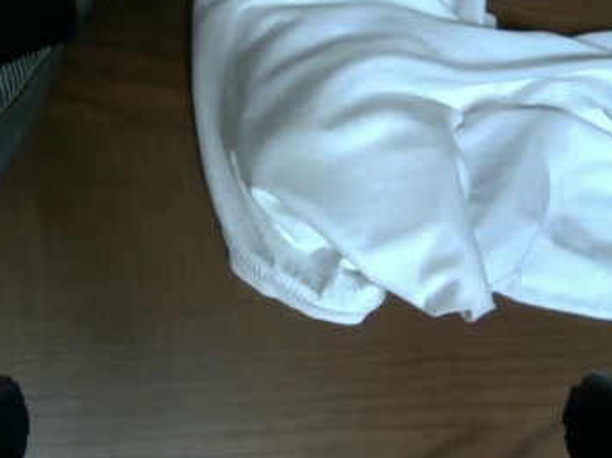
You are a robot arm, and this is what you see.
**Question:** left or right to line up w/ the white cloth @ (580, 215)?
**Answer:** Right.

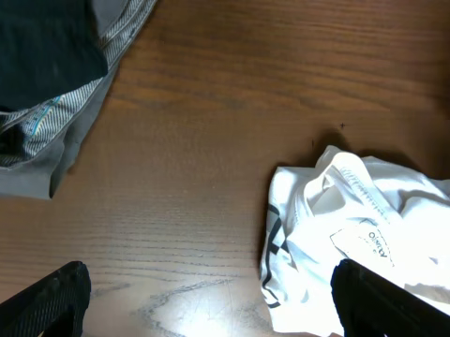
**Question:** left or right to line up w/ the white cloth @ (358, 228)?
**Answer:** Right.

